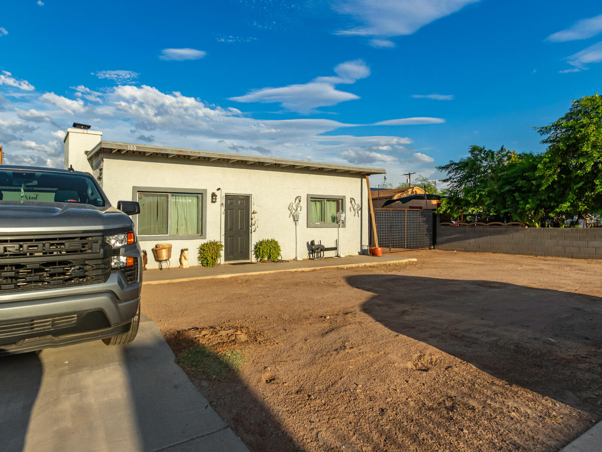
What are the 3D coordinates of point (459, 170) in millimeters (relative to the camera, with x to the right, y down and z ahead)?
(6982, -2496, 17348)

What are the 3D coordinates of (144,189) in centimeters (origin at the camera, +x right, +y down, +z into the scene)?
(-386, -90, 894)

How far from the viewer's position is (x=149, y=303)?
18.9 feet

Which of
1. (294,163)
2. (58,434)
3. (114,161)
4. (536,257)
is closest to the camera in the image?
(58,434)

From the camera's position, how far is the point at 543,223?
51.2 feet

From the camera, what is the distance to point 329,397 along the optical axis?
2.82 metres

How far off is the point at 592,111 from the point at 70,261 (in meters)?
16.0

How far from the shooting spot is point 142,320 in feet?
14.7

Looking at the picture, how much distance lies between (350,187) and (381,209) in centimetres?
397

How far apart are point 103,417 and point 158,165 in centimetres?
769

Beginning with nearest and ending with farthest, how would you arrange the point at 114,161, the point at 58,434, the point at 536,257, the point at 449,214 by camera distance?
the point at 58,434 → the point at 114,161 → the point at 536,257 → the point at 449,214

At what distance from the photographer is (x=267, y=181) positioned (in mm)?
10942

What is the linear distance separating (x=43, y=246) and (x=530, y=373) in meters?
3.97

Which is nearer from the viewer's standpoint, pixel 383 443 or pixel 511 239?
pixel 383 443

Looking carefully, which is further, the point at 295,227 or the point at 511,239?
the point at 511,239

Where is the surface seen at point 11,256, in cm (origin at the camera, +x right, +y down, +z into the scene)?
(-192, 20, 235)

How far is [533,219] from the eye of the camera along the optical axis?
1519 centimetres

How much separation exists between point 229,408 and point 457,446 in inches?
56.3

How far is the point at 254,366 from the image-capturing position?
10.9 ft

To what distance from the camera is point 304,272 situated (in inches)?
379

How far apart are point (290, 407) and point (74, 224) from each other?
202 cm

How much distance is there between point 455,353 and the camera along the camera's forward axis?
3780 millimetres
